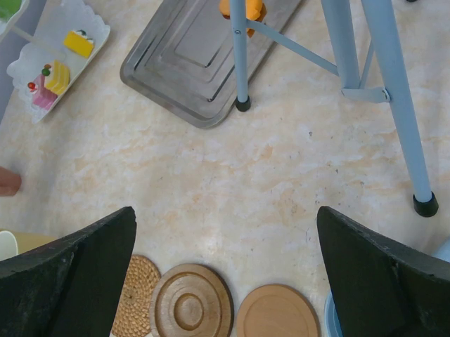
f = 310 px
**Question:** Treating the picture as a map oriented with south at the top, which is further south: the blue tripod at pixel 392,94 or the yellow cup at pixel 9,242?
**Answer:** the blue tripod

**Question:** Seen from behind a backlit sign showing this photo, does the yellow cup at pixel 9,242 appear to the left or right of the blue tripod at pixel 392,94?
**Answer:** right

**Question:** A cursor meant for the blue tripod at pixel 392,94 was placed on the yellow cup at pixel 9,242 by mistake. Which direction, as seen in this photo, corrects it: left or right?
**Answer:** right

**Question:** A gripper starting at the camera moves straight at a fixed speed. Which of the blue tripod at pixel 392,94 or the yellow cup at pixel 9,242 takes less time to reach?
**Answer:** the blue tripod

